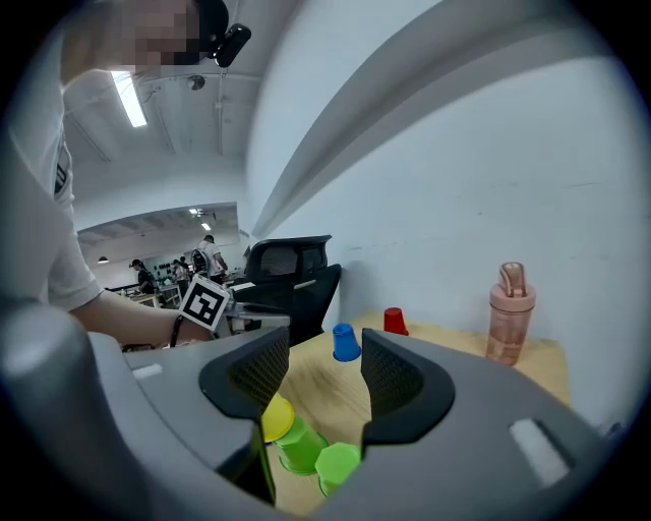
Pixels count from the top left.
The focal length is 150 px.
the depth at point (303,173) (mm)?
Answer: 862 mm.
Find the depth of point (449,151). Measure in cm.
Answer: 28.5 cm.
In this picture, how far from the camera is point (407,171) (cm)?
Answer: 39.8 cm.
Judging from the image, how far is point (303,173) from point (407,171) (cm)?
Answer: 65.0 cm.
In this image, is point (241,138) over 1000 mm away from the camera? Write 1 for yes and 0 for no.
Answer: 1
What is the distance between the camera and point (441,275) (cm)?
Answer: 36.4 cm.
